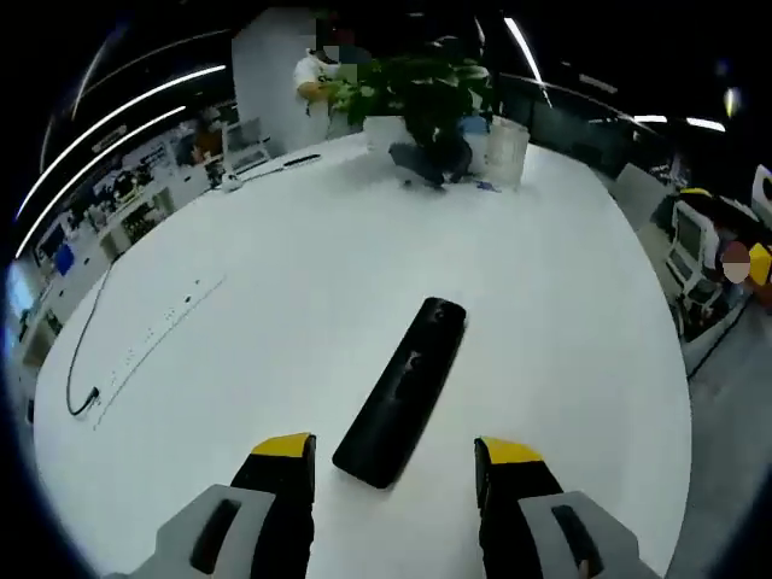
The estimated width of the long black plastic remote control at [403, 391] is 4.1cm.
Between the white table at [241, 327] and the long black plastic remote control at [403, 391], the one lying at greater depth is the white table.
